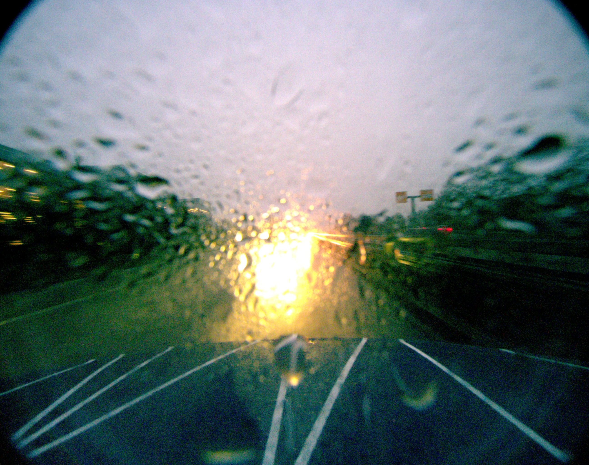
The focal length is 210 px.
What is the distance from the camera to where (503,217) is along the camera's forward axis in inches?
1148

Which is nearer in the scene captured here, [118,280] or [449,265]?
[449,265]

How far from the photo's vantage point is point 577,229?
2170 centimetres

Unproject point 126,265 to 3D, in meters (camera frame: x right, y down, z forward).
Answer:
(-11.10, 1.99, 13.57)

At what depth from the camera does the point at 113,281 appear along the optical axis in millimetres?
8381

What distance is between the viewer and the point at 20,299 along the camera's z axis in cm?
630

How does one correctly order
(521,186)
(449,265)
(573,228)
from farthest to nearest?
(521,186) > (573,228) > (449,265)

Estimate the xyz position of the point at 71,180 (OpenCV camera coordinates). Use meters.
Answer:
(-23.70, -5.72, 21.84)

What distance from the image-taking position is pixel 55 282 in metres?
8.45

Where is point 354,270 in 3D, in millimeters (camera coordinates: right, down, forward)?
(2526, 1518, 8862)

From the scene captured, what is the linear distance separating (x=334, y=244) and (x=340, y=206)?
4.96m

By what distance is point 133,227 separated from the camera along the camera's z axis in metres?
28.8

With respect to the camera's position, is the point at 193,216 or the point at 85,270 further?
the point at 193,216

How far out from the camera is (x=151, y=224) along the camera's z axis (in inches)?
1311

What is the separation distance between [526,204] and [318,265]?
32673 millimetres

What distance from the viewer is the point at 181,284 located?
726 cm

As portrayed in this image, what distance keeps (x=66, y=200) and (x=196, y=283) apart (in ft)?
81.7

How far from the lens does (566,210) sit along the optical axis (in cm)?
2237

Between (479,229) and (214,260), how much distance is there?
4068 centimetres

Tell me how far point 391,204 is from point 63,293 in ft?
122

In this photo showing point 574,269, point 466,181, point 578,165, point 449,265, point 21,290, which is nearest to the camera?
point 574,269

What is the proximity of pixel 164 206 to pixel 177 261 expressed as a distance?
110 ft

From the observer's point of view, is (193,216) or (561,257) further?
(193,216)
